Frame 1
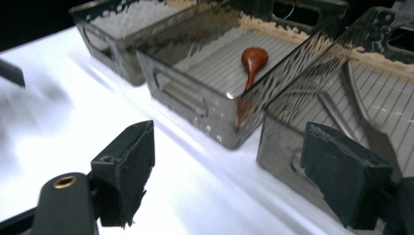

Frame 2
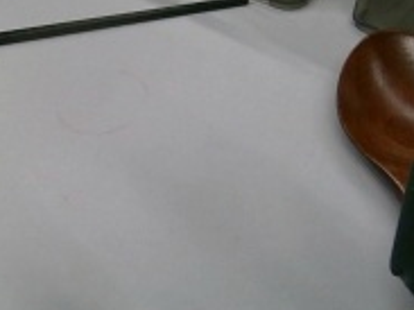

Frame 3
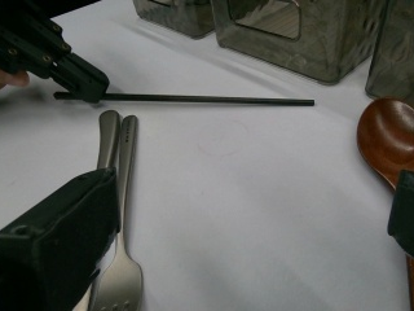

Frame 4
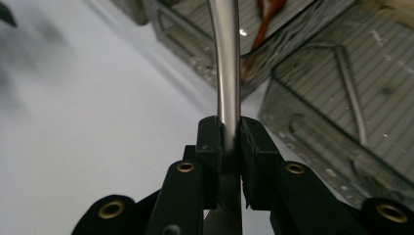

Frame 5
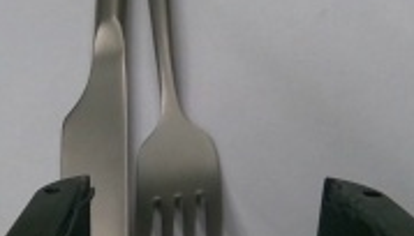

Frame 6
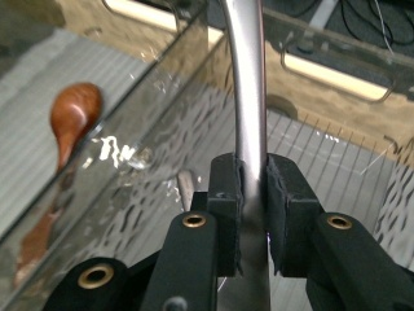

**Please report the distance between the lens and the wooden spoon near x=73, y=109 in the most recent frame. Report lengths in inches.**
Its depth is about 9.4 inches.

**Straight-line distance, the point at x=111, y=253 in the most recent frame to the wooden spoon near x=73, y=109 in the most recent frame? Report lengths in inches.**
Estimated: 5.0 inches.

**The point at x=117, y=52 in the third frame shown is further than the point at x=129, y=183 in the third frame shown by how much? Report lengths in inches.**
The point at x=117, y=52 in the third frame shown is farther by 6.3 inches.

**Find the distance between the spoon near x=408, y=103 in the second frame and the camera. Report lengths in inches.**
I'd say 7.2 inches.

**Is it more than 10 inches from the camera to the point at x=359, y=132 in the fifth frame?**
No

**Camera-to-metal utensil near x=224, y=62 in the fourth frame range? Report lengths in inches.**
It's roughly 3.6 inches from the lens.

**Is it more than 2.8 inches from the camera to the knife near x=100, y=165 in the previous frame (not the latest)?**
Yes

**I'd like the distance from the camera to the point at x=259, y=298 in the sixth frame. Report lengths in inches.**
3.5 inches.

